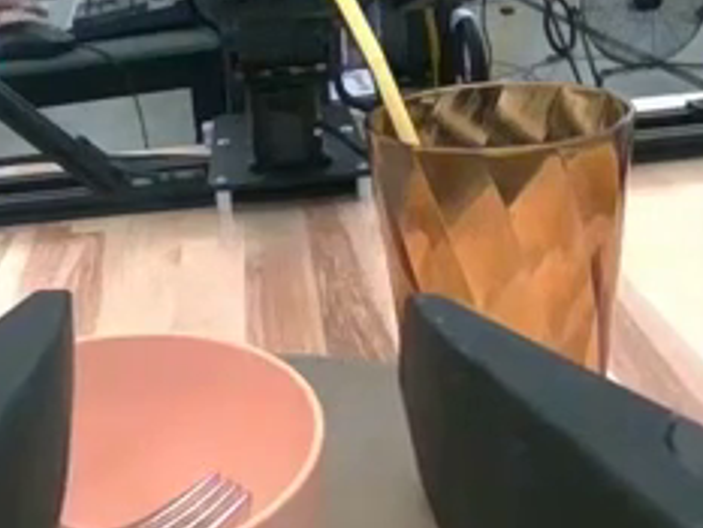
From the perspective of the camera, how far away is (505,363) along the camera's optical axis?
0.09 meters

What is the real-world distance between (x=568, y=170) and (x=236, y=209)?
43.6 cm

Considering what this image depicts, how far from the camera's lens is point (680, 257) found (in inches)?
24.39

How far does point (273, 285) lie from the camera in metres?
0.61

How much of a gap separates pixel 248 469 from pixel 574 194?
155 mm

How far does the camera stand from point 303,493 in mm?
311

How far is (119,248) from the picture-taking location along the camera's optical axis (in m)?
0.68

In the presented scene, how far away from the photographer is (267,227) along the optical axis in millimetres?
706

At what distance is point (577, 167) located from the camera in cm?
33.9

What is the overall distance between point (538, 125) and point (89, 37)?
2.709ft

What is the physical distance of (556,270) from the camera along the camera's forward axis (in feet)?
1.16

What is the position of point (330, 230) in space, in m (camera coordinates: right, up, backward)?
(-0.017, 0.023, -0.693)

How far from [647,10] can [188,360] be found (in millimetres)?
4432

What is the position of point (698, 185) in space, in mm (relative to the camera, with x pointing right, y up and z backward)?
(232, 56, -732)

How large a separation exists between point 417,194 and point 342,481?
5.48 inches

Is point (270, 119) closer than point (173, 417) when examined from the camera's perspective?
No

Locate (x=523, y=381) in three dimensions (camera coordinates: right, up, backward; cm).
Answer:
(1.4, -1.0, -8.8)

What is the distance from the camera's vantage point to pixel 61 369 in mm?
92

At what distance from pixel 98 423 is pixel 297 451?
97 millimetres
